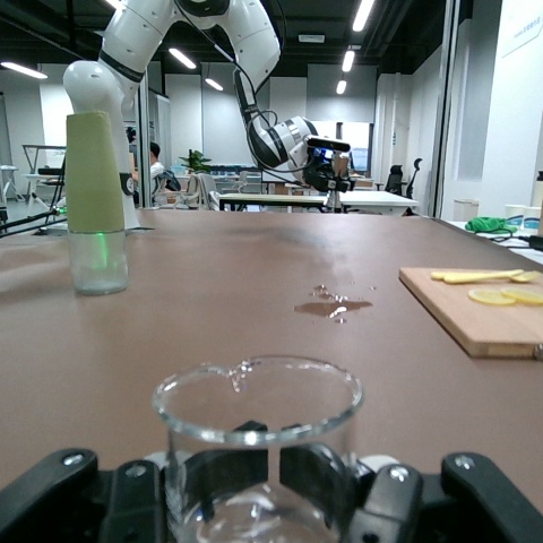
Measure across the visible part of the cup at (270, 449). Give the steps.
Real size ≈ 5.0 cm
Opposite edges: (169, 449), (351, 449)
Apparent size = 351 - 169 = 182 px
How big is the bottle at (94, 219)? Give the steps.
Real size ≈ 23.0 cm
Opposite edges: (87, 112), (100, 293)
Apparent size = √((100 - 87)² + (293 - 112)²) = 181 px
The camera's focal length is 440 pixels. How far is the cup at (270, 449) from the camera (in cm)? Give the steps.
Distance = focal length × real size / apparent size = 440 × 5.0 / 182 = 12.1 cm
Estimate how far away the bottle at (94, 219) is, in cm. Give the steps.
Distance = focal length × real size / apparent size = 440 × 23.0 / 181 = 55.9 cm
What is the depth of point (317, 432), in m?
0.121
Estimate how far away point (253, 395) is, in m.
0.161
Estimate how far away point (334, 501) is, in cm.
10.4
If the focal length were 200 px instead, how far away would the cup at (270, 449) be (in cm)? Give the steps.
Distance = focal length × real size / apparent size = 200 × 5.0 / 182 = 5.5 cm
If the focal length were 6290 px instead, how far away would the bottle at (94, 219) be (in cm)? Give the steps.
Distance = focal length × real size / apparent size = 6290 × 23.0 / 181 = 799.3 cm
